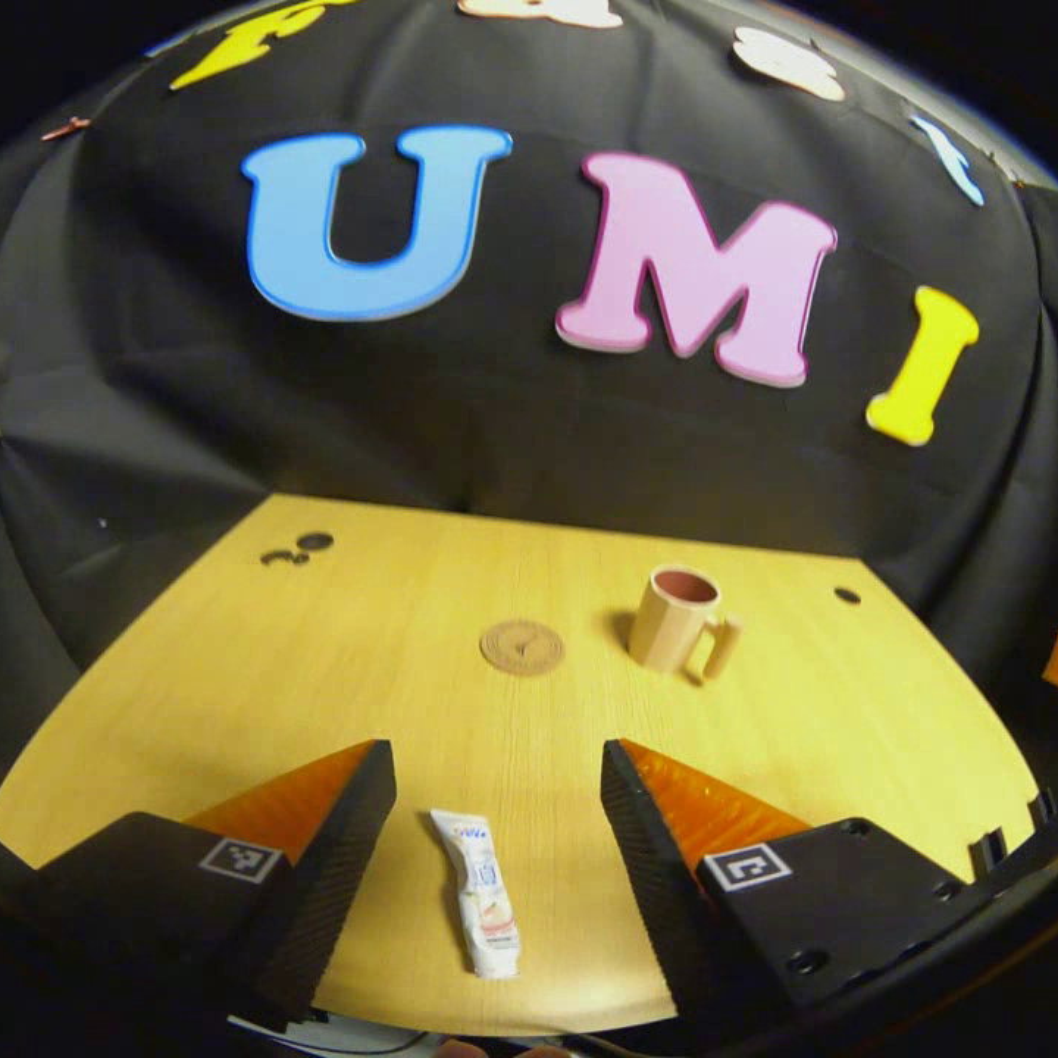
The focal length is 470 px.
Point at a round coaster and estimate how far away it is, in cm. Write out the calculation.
Location: (525, 648)
Opposite edges: (481, 647), (563, 647)
Span in pixels = 563 - 481 = 82 px
True span ≈ 8.7 cm
Distance = focal length * true span / span in pixels = 470 * 8.7 / 82 = 49.9 cm
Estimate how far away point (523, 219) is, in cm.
42.8
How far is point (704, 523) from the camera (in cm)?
72.0
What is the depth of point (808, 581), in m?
0.707
